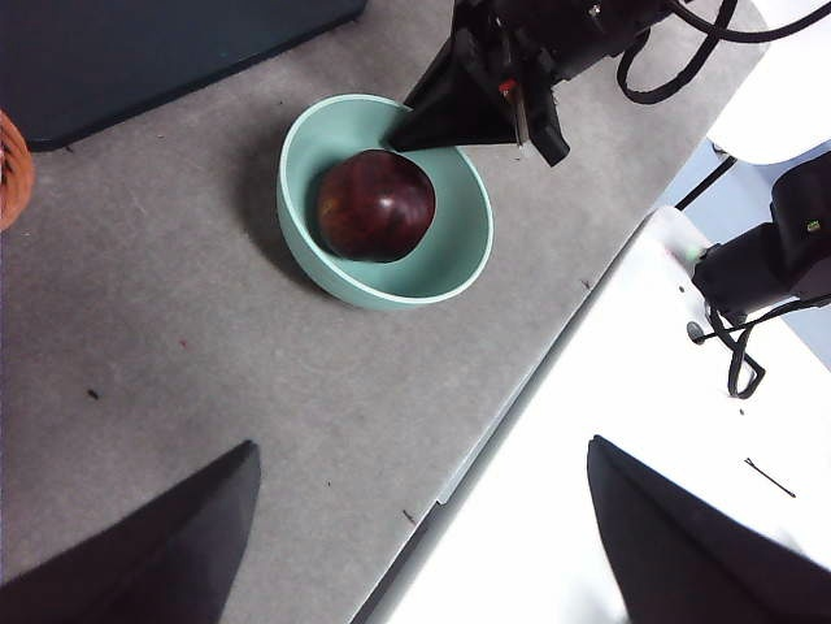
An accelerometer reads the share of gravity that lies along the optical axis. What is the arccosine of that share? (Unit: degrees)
35
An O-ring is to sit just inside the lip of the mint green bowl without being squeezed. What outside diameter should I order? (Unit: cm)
11.3
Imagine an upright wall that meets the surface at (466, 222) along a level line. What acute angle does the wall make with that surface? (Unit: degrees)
24
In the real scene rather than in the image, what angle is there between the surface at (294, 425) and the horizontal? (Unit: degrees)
0
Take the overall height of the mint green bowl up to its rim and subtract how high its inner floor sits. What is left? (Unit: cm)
5.0
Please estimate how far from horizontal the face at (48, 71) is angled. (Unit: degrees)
2
